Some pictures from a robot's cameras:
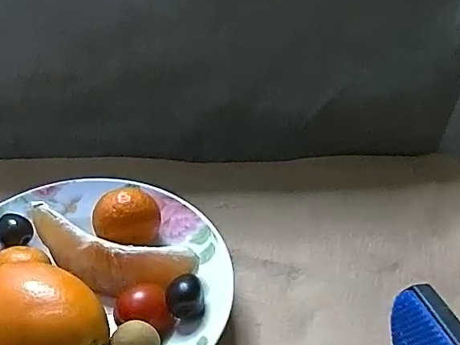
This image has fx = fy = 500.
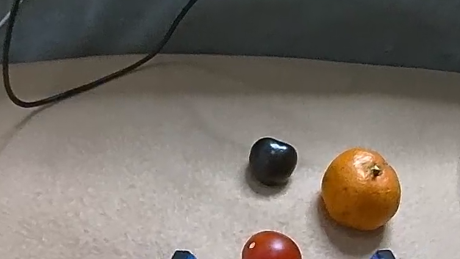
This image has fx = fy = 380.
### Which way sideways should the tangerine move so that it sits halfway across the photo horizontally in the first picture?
right

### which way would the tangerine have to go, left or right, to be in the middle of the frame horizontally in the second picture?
left

